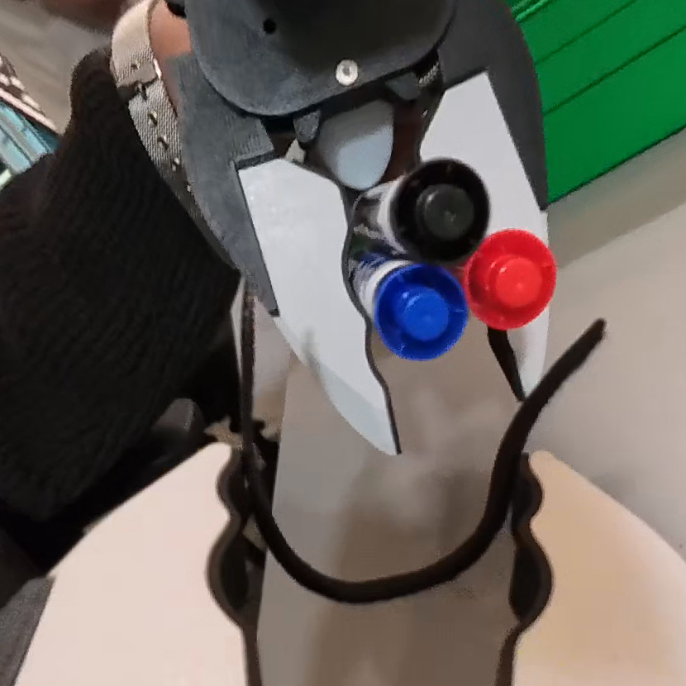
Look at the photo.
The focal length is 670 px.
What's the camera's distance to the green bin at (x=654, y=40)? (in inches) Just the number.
15.4

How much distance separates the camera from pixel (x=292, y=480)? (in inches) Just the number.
14.2

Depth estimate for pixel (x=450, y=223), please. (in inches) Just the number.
5.0

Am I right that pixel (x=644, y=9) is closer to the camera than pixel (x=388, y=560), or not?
No

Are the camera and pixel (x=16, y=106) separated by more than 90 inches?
No

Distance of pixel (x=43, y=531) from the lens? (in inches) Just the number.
14.7

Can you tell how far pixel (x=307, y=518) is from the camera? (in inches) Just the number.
12.6

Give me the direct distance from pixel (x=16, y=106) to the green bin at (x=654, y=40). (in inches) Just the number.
59.6

